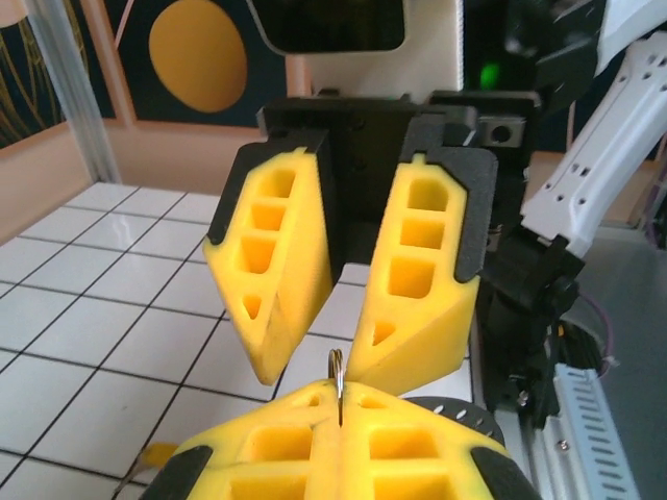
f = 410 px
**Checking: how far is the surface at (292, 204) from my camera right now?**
~11.5 cm

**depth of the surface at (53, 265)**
~59.6 cm

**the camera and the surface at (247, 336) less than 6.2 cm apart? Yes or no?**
No

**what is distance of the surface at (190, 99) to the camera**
~74.2 cm

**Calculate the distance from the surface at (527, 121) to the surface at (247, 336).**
~10.9 cm

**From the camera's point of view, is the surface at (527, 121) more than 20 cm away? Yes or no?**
No

